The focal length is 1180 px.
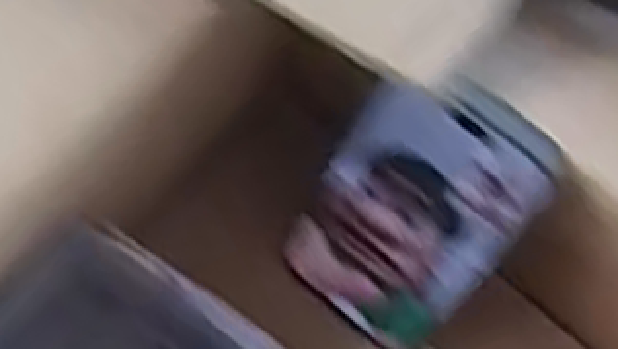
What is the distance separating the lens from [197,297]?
1.427 ft

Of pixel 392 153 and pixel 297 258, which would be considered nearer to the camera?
pixel 392 153

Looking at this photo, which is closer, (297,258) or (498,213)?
(498,213)

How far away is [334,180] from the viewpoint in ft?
1.55

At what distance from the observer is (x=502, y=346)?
544mm

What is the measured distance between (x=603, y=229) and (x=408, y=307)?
100 millimetres

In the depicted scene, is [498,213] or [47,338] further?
[47,338]

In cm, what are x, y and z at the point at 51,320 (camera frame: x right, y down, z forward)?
(-10.8, 6.1, 49.4)

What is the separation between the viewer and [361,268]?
49.4 centimetres

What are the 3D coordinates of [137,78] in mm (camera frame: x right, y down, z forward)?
(-61, -34, 415)

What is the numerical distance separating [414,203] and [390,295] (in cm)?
5.4

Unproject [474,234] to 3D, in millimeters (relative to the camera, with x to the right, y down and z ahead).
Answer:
(62, 22, 447)

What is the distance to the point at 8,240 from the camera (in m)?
0.41

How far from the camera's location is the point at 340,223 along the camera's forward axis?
484 mm

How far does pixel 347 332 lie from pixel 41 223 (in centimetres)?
17.4

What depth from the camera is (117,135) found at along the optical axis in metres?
0.42

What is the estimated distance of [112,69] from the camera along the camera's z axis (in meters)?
0.41

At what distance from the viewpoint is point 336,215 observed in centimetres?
48.2

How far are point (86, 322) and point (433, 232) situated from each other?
156 millimetres

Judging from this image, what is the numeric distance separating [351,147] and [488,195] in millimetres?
58

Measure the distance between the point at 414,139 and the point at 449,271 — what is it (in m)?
0.06
